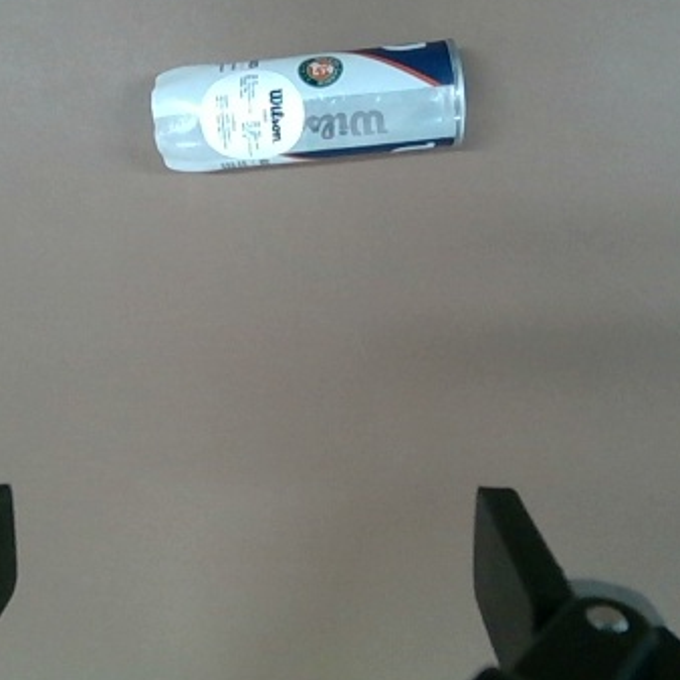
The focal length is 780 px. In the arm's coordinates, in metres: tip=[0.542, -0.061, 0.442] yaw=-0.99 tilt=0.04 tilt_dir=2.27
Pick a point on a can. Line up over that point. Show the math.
Can: pixel (384, 97)
Going straight down, the gripper lands at: (303, 263)
Error right in the picture ~ 0.059 m
Error up in the picture ~ 0.119 m
Picture right, in the arm's axes = (cos(yaw), sin(yaw)) = (cos(-0.99), sin(-0.99)) = (0.549, -0.836)
Picture up, in the arm's axes = (-sin(yaw), cos(yaw)) = (0.836, 0.549)
Move = error right * picture right + error up * picture up = 0.059 * (0.549, -0.836) + 0.119 * (0.836, 0.549) = (0.132, 0.016) m
Target = tip + move = (0.542, -0.061) + (0.132, 0.016) = (0.674, -0.045) m
Length of the move = sqrt(0.132**2 + 0.016**2) = 0.133 m
Lined up to begin with (within 0.02 m)? 0.133 >= 0.02, so no
